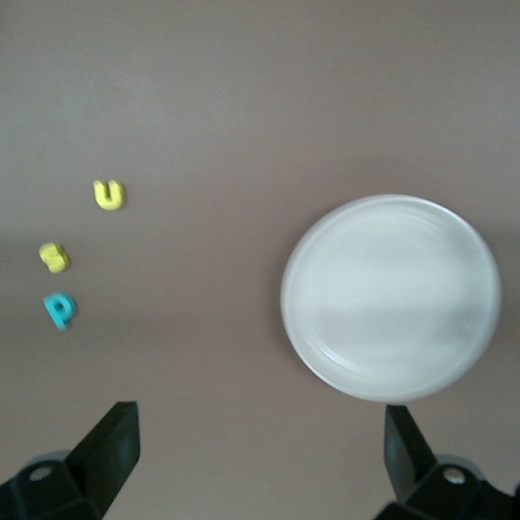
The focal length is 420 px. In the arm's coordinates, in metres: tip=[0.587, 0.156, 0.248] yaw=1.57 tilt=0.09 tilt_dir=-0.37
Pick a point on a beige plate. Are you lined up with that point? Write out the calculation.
Beige plate: pixel (389, 295)
Going straight down, the gripper lands at: (286, 277)
Offset right in the picture: about 0.099 m
Offset up in the picture: about -0.023 m
Picture right, in the arm's axes = (cos(yaw), sin(yaw)) = (cos(1.57), sin(1.57)) = (0.001, 1.000)
Picture up, in the arm's axes = (-sin(yaw), cos(yaw)) = (-1.000, 0.001)
Move = offset right * picture right + offset up * picture up = 0.099 * (0.001, 1.000) + (-0.023) * (-1.000, 0.001) = (0.023, 0.099) m
Target = tip + move = (0.587, 0.156) + (0.023, 0.099) = (0.610, 0.255) m
Distance to move = sqrt(0.023^2 + 0.099^2) = 0.102 m
Lined up (within 0.02 m)? 0.102 >= 0.02, so no
